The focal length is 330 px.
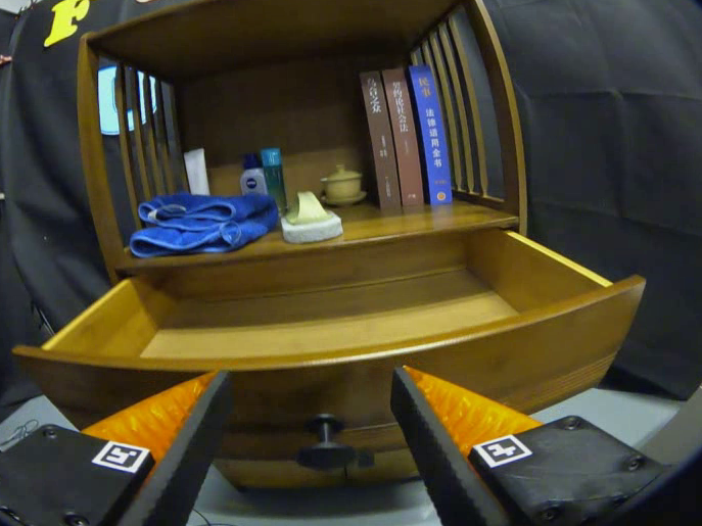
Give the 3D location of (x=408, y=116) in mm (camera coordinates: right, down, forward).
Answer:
(100, -271, 495)

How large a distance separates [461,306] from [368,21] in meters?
0.52

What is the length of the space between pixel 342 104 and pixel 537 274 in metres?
0.54

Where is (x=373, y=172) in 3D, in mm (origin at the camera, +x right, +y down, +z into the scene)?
(41, -179, 558)

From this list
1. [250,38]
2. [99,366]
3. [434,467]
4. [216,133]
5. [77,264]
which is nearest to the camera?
[434,467]

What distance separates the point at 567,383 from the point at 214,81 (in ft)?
2.66

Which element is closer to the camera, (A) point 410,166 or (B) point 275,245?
(B) point 275,245

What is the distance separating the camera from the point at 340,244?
0.38 metres

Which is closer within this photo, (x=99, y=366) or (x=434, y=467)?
(x=434, y=467)

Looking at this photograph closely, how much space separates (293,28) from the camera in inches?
15.73

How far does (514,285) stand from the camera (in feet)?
1.25

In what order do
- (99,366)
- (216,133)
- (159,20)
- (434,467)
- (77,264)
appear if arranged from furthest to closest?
(77,264)
(216,133)
(159,20)
(99,366)
(434,467)

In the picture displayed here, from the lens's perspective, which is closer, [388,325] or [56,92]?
[388,325]

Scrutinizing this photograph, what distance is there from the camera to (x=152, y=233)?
0.38 m

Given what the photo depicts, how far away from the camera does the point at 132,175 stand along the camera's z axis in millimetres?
402

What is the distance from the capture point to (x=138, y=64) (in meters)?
0.39

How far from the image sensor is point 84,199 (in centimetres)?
86.5

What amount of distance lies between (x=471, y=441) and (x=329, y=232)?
0.33m

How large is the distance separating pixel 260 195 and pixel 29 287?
3.895 ft

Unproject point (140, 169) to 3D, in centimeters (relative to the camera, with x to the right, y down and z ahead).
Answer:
(-33.6, -17.0, 44.0)

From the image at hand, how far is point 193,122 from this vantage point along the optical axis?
0.60 meters

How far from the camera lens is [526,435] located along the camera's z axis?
73 millimetres

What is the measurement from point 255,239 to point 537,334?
0.36m
